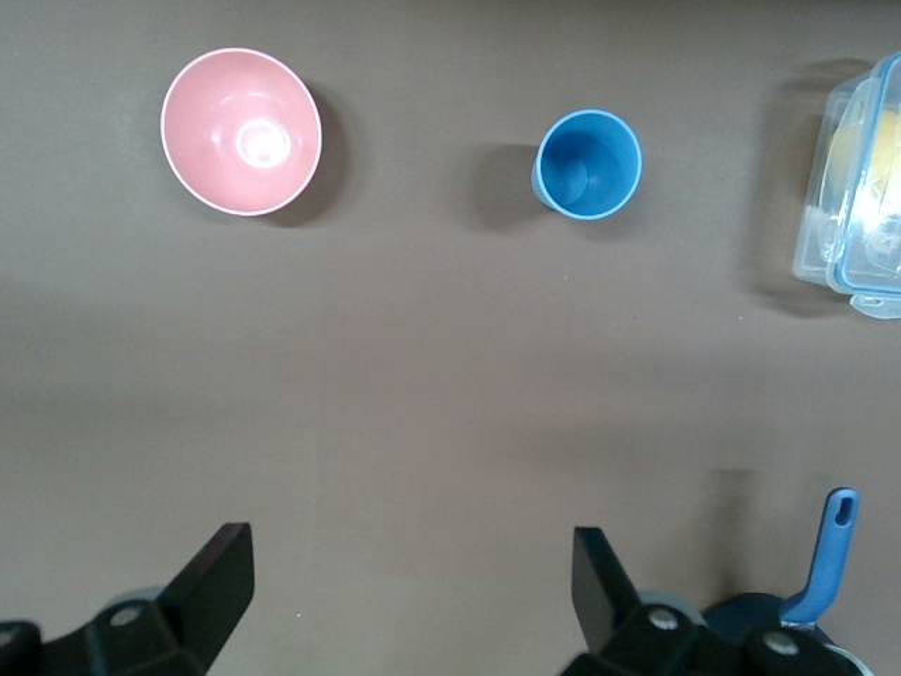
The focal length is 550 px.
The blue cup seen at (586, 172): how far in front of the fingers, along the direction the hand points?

roughly 14.8in

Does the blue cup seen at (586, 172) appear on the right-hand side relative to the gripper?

yes

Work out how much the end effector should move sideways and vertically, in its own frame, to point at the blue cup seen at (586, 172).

right: 5.5in / up: 7.0in

